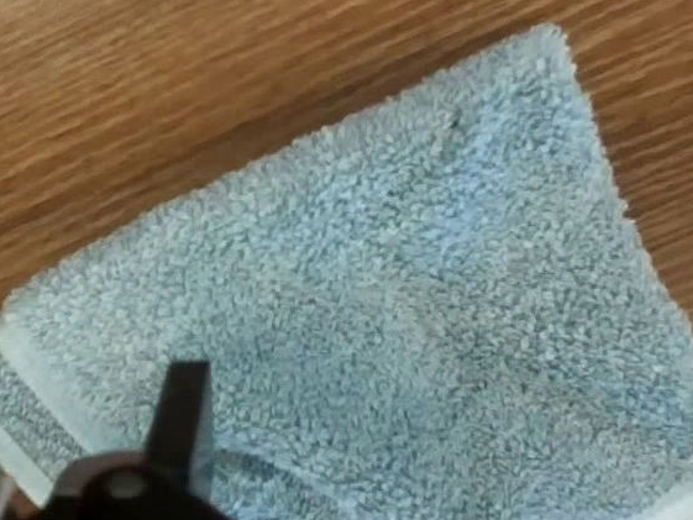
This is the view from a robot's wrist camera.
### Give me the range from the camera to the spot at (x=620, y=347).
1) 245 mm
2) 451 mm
1

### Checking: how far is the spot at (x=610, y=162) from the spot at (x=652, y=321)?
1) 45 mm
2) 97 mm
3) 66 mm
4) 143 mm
1

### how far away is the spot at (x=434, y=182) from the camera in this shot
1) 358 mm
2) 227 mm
2

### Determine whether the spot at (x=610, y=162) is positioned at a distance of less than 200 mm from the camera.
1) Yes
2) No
2

